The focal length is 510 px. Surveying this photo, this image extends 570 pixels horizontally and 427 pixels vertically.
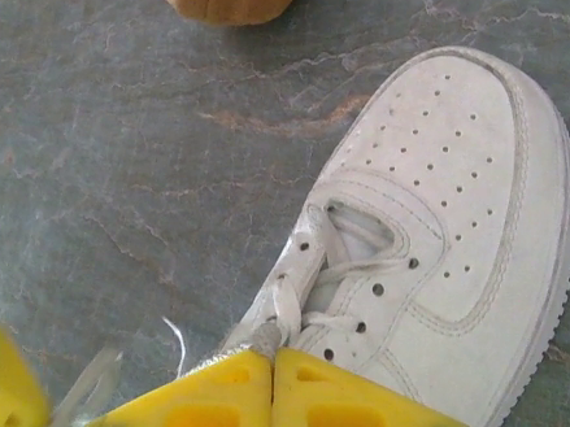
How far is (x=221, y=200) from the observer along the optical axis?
0.964 feet

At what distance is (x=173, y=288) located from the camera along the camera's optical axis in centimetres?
30.0

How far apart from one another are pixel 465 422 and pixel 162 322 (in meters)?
0.185

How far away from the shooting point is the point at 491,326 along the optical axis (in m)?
0.167

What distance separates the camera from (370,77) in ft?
0.841

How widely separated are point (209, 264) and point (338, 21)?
15.3 centimetres

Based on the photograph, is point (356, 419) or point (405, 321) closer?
point (356, 419)

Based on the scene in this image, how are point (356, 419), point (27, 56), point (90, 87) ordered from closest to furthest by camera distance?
point (356, 419) → point (90, 87) → point (27, 56)

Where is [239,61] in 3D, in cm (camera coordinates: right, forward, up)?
(-2.8, 30.7, 9.4)

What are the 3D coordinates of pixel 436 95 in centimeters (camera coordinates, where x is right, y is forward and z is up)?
(5.3, 17.7, 4.2)

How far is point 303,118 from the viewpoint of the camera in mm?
274

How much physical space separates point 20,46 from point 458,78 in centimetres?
43.5

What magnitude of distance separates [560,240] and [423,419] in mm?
131

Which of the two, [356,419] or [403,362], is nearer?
[356,419]

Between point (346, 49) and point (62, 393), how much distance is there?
0.918ft

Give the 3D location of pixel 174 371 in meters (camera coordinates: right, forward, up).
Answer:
(-0.062, 0.288, -0.088)

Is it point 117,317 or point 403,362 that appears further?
point 117,317

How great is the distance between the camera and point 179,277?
0.299 metres

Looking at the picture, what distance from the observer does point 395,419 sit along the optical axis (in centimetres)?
6.9

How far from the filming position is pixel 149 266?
31.4 centimetres

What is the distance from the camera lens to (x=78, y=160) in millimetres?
376

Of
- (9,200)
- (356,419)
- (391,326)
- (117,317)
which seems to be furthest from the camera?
(9,200)

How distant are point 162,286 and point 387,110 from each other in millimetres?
183
